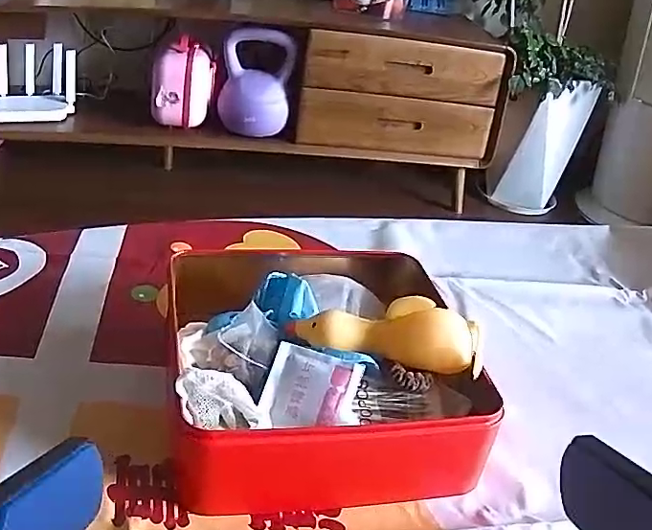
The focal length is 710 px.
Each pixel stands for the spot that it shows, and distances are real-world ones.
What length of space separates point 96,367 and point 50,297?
0.092 meters

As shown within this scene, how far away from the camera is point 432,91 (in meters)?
1.731

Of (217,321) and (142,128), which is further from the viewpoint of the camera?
(142,128)

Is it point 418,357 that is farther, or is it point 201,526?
point 418,357

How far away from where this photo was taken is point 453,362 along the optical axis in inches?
16.18

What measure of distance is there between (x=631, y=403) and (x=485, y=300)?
6.25 inches

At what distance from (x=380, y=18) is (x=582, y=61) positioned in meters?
0.550

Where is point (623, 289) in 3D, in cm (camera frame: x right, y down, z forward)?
(28.9, 2.4, 65.6)

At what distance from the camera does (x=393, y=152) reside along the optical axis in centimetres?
180.2

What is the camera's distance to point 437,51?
5.529 ft

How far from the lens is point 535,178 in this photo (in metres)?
1.920

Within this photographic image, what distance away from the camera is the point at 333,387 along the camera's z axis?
391mm

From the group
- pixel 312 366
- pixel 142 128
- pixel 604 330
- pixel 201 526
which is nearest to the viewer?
pixel 201 526

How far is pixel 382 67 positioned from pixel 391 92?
68mm

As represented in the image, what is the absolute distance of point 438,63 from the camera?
169.9 centimetres

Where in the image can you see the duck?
[398, 338]

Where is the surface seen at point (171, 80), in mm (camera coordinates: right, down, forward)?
(-373, -447, 1670)

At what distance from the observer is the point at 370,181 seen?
198.3cm
